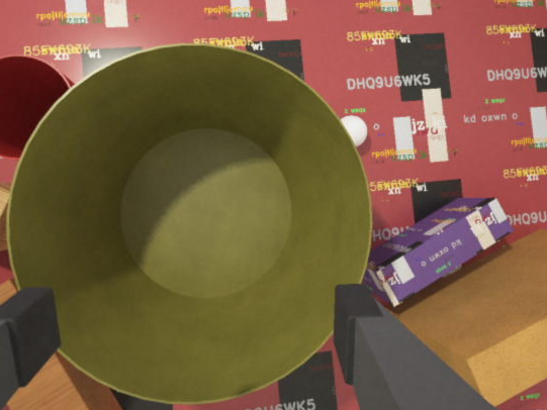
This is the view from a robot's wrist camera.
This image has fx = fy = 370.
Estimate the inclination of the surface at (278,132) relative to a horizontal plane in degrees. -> 78°
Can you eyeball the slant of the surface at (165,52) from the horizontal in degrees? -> 87°
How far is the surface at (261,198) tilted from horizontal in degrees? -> 0°
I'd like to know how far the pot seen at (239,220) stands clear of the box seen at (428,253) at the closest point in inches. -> 2.7 inches
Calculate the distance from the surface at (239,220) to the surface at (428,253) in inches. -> 8.2 inches
